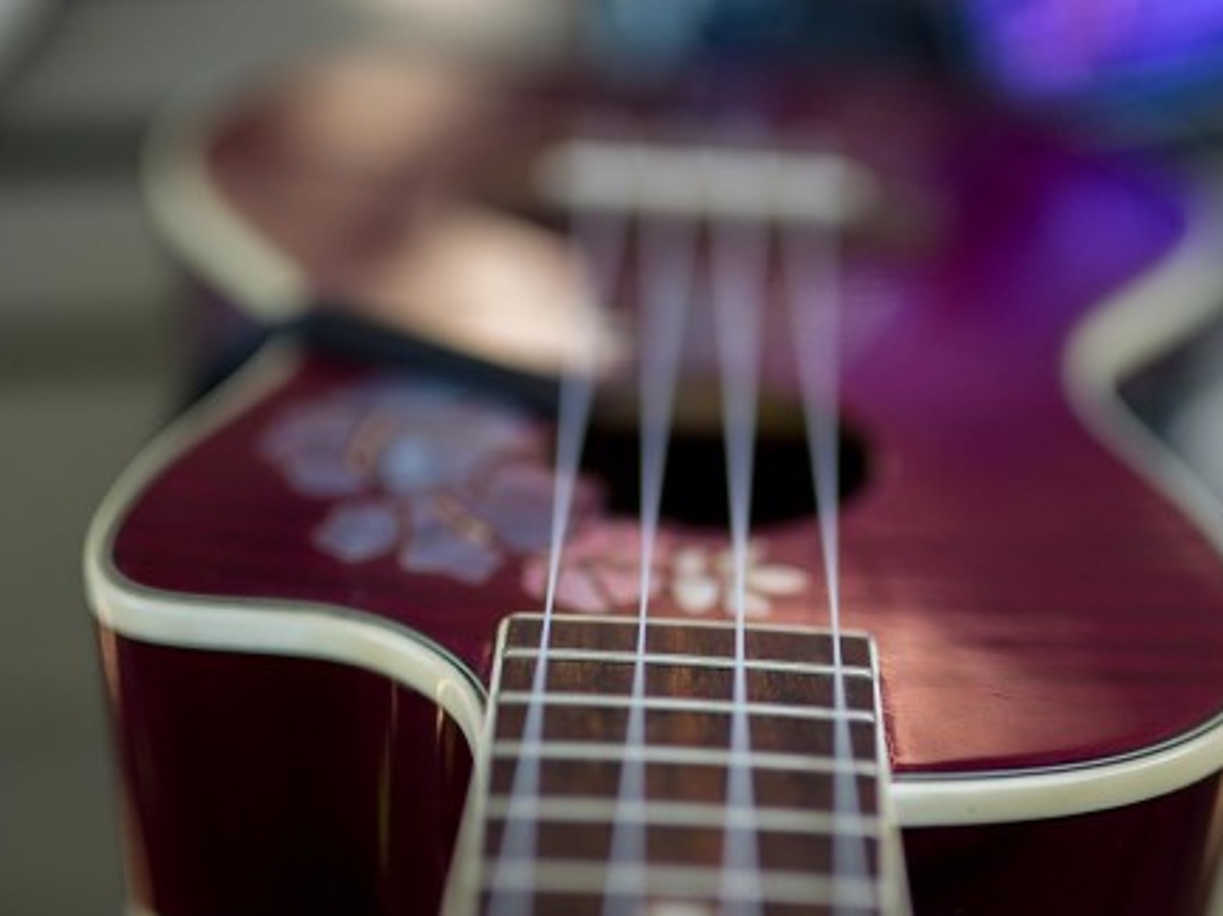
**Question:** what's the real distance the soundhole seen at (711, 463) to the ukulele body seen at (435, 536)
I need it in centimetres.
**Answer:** 6.4 centimetres

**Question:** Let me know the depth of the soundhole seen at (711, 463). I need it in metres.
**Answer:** 0.483 metres

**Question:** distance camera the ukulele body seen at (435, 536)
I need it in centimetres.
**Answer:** 43.3 centimetres

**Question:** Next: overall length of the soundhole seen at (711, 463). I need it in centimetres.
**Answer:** 4.3 centimetres

